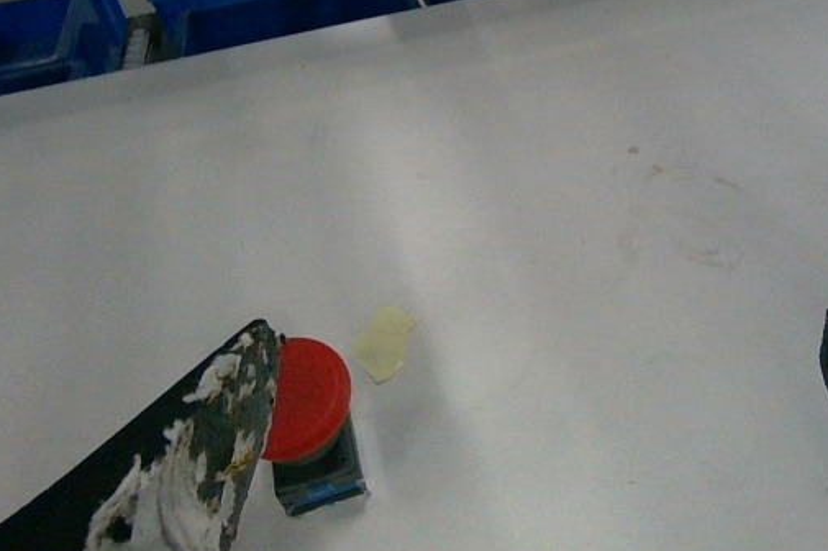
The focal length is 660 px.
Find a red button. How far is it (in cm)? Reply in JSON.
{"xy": [312, 400], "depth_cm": 19.8}
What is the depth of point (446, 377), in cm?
27.9
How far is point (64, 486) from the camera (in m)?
0.07
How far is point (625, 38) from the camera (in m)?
0.43
